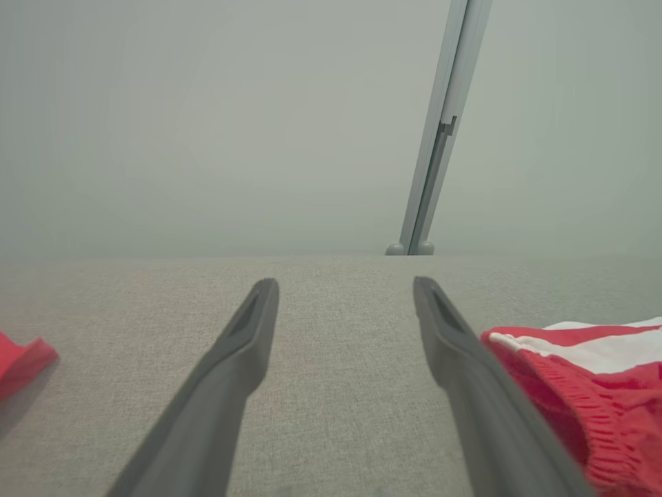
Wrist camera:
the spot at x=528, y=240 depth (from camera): 801 millimeters
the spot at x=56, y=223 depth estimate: 576 millimeters
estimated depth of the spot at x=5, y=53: 457 millimeters
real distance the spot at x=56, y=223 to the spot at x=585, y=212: 1097 millimeters
